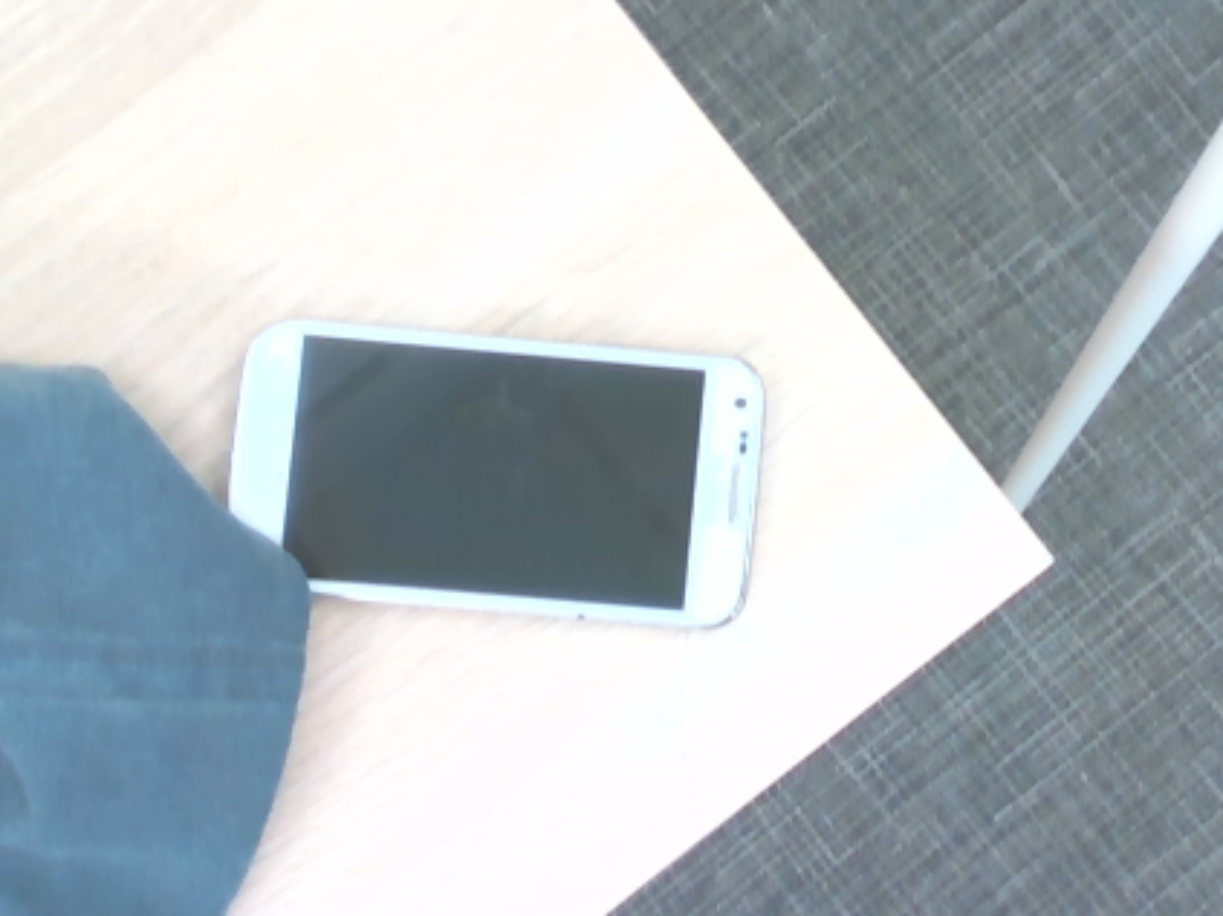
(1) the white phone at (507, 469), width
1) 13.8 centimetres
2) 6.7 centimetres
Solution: 2) 6.7 centimetres
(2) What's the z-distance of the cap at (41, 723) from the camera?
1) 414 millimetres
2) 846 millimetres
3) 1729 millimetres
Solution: 1) 414 millimetres
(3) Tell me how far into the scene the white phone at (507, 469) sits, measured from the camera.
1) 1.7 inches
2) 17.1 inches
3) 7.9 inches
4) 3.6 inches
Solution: 2) 17.1 inches
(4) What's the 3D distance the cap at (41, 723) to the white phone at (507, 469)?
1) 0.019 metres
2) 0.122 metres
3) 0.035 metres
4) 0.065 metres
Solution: 2) 0.122 metres
